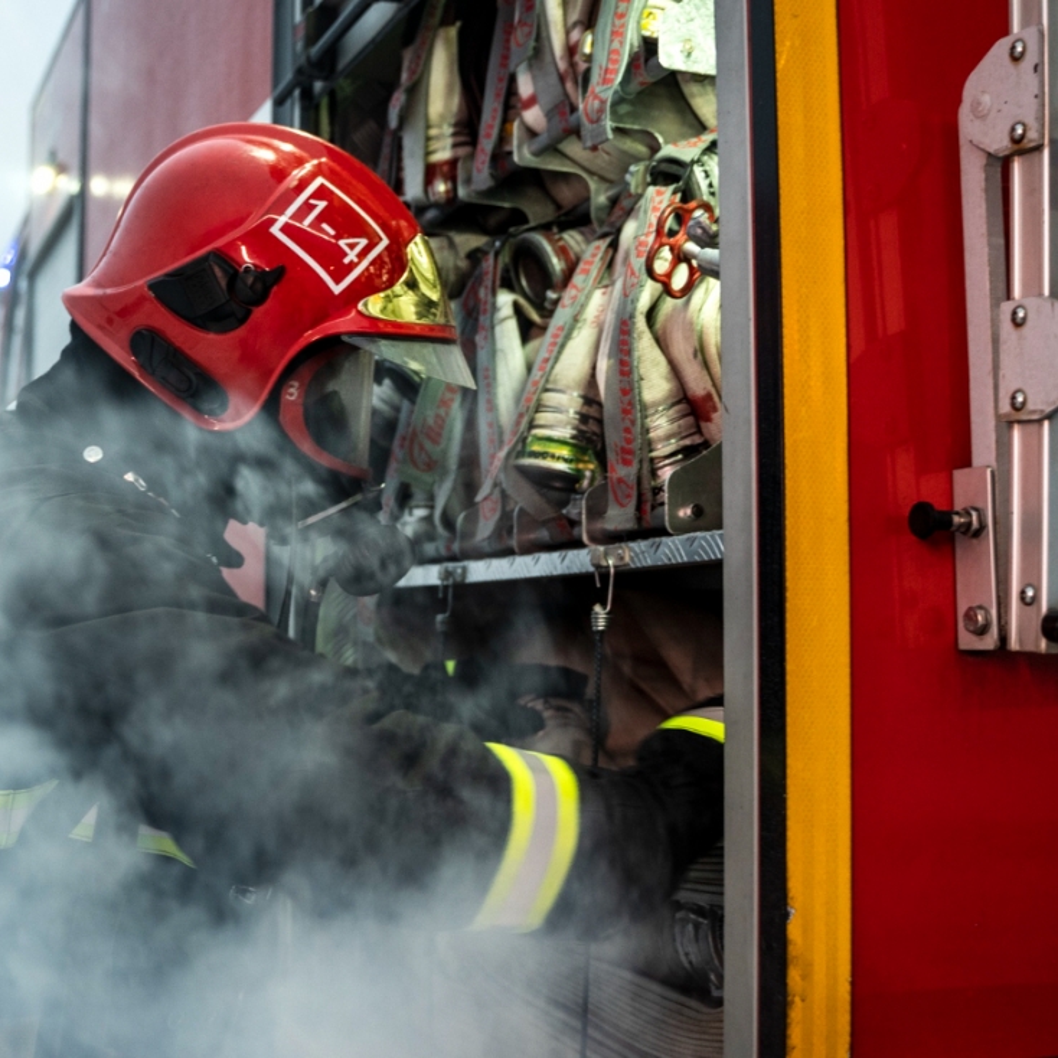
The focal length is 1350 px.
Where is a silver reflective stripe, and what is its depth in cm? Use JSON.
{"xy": [532, 839], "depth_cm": 94.9}
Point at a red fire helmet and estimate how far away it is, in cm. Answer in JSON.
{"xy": [263, 276], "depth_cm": 124.5}
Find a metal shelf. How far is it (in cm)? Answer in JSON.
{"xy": [572, 559], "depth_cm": 128.1}
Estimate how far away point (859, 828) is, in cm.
84.8
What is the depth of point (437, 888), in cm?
95.3
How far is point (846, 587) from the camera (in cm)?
85.1
